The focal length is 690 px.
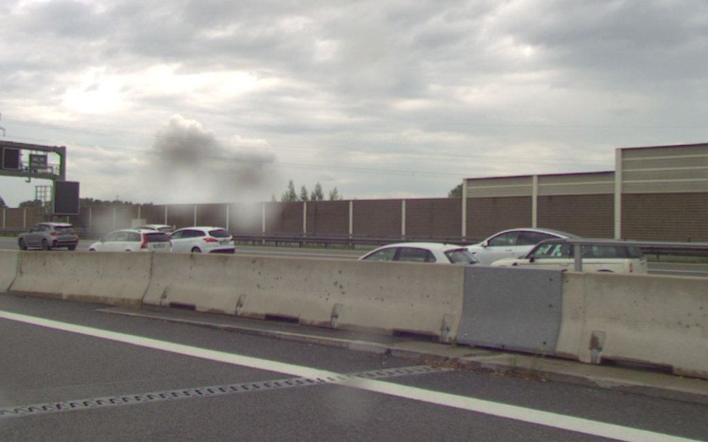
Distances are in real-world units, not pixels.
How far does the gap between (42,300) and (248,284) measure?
4.46m

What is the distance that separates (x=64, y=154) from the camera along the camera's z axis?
62282 millimetres

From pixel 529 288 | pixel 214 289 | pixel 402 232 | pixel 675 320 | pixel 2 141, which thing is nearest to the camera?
pixel 675 320

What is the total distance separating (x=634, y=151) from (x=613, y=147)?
0.84 m

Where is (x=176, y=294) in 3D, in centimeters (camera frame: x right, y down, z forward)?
(-263, 106, 1007)

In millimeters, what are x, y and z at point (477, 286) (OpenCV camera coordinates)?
(1278, 659, 7362)

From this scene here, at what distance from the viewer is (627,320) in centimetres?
644

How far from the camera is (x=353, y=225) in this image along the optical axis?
42.7 metres

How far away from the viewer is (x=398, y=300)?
25.8 ft

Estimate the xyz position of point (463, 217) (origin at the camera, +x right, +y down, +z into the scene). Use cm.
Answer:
(581, -21, 3785)

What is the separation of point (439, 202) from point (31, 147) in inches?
1564

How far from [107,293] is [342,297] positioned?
15.7ft

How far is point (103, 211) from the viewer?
6180 centimetres

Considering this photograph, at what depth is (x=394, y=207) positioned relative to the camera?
40.7 m

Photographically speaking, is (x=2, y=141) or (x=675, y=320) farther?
(x=2, y=141)

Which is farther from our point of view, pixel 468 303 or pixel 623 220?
pixel 623 220

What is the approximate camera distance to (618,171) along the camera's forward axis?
107ft

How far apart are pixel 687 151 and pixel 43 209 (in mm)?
59074

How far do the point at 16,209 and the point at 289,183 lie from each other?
29.2m

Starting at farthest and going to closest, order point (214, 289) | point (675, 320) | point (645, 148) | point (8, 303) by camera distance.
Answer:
point (645, 148) > point (8, 303) > point (214, 289) > point (675, 320)

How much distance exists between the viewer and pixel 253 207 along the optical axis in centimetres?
4874

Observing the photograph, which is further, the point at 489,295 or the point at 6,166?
the point at 6,166

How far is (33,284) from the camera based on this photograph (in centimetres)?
1240
